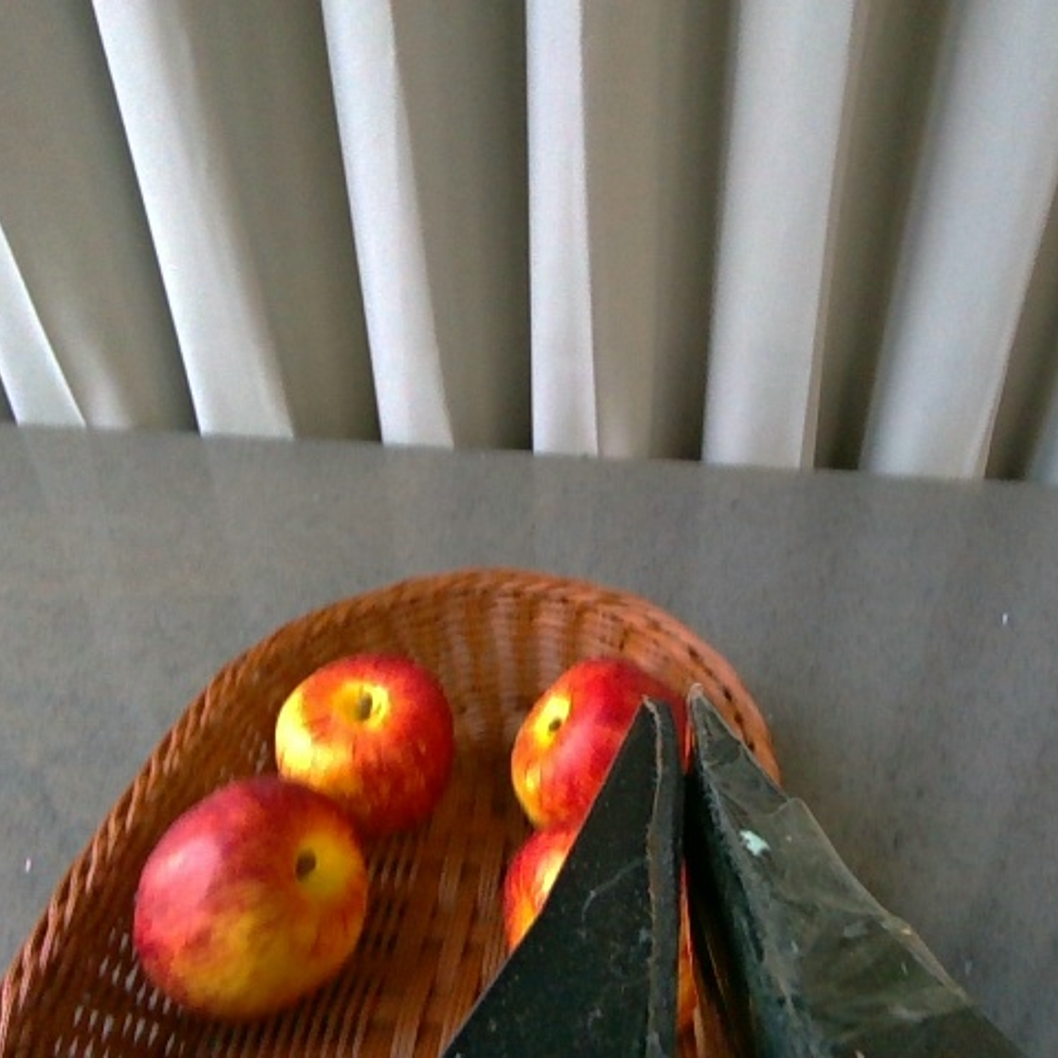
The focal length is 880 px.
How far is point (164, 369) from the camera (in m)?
0.715
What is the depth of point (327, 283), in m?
0.666
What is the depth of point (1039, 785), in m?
0.415
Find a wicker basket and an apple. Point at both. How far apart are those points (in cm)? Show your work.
Wicker basket: pixel (497, 633), depth ≈ 42.7 cm
Apple: pixel (252, 891), depth ≈ 26.3 cm
Difference in the image plane ≈ 8.3 cm
Depth difference = 42.7 - 26.3 = 16.4 cm
Distance = sqrt(difference in the image plane^2 + depth difference^2) = sqrt(8.3^2 + 16.4^2) = 18.4 cm
